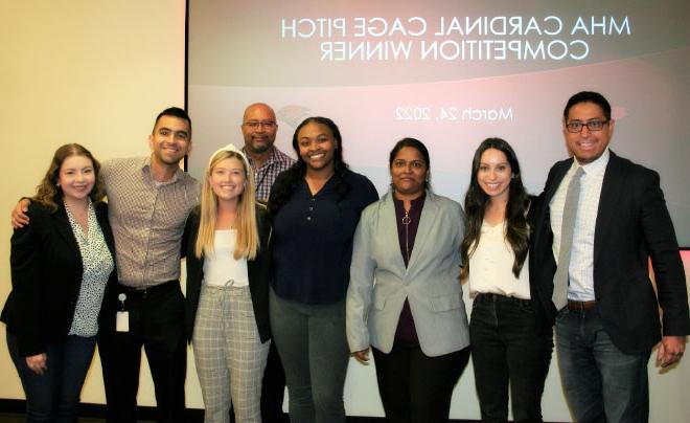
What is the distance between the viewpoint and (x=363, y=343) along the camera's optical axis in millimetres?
2447

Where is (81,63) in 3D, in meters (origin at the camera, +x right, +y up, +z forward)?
(-1.95, 1.09, 3.90)

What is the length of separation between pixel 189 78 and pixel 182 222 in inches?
58.1

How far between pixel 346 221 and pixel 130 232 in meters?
1.09

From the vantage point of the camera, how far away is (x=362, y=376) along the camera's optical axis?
12.5 ft

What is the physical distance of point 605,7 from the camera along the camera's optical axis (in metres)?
3.54

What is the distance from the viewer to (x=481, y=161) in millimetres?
2459

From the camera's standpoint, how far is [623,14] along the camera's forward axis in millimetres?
3531

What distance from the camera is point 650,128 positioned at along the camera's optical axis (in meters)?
3.50

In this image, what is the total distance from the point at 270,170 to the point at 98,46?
5.86 ft

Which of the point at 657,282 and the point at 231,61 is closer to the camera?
the point at 657,282

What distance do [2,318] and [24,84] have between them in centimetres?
222

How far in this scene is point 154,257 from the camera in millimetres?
2623

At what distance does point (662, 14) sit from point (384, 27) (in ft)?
6.03

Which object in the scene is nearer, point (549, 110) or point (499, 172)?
point (499, 172)

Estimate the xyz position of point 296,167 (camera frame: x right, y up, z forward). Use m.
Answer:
(-0.25, 0.23, 2.72)

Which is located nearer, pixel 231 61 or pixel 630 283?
pixel 630 283

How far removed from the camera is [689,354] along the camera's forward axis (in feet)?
11.8

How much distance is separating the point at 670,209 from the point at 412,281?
218cm

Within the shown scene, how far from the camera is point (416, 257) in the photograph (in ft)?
7.89

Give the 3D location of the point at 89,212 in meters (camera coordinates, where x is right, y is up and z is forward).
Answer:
(-1.27, 0.00, 2.64)
